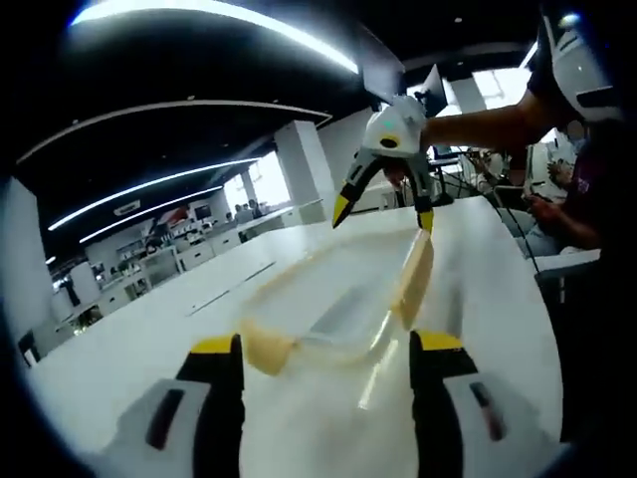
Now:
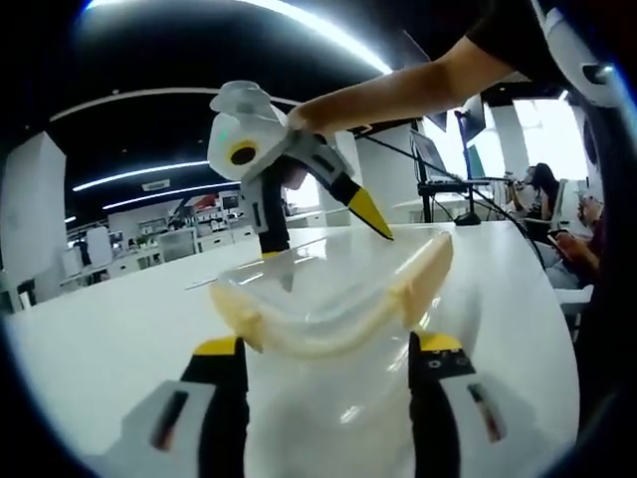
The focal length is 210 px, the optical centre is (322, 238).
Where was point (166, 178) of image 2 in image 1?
[136, 199]
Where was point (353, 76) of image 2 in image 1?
[309, 68]
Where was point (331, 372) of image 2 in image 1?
[350, 369]
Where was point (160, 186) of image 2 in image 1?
[132, 208]
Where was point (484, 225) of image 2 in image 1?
[457, 203]
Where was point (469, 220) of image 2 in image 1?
[442, 200]
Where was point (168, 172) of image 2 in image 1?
[137, 193]
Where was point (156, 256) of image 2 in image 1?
[141, 281]
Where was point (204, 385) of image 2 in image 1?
on the gripper
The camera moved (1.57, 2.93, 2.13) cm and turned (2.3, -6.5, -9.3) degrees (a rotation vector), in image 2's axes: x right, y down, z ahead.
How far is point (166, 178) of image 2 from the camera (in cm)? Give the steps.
Match in image 1: (136, 199)
Lens distortion: too large to triangulate
Depth ~ 455.8 cm
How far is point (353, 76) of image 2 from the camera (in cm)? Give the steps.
Match in image 1: (309, 68)
Lens distortion: too large to triangulate
Depth ~ 253.7 cm
